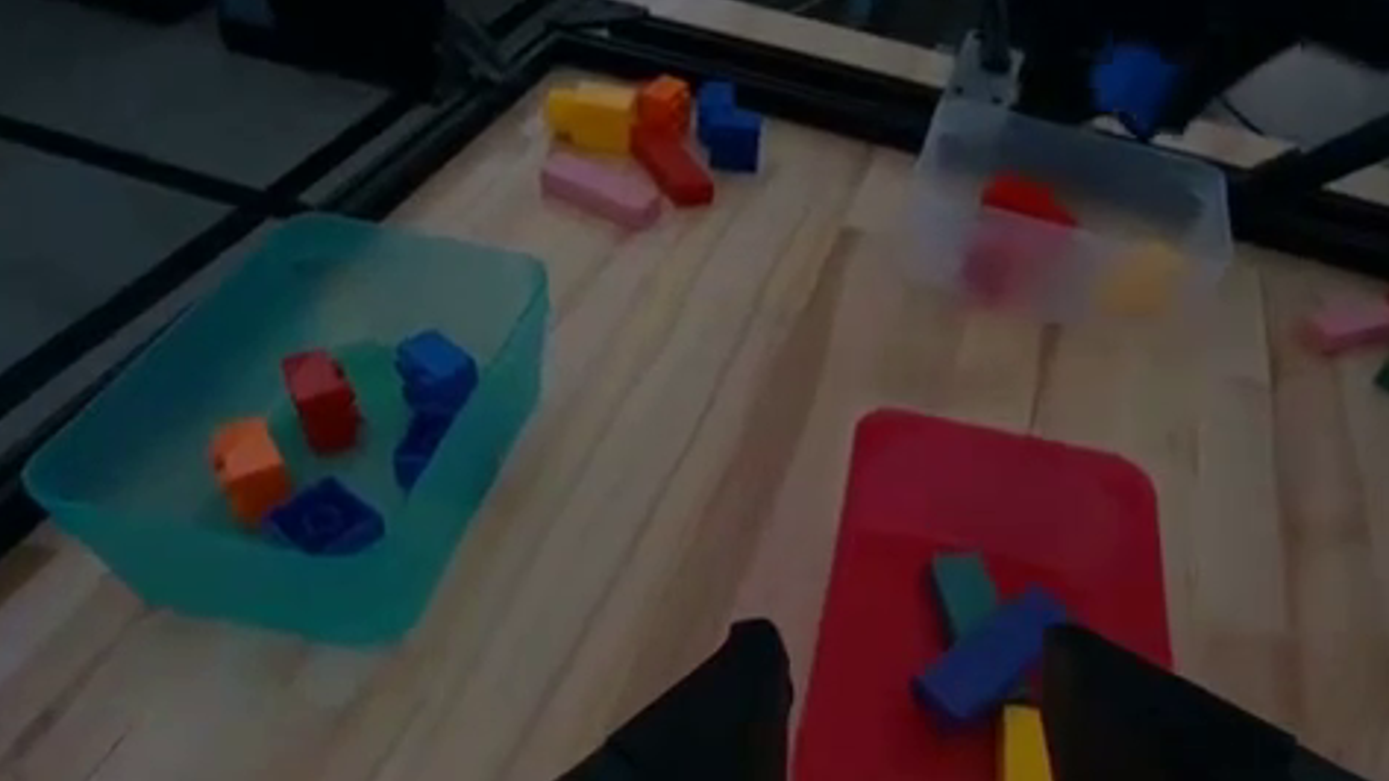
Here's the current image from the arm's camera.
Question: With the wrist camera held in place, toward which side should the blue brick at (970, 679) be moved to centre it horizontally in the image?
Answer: Left

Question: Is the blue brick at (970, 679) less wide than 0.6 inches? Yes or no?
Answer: No

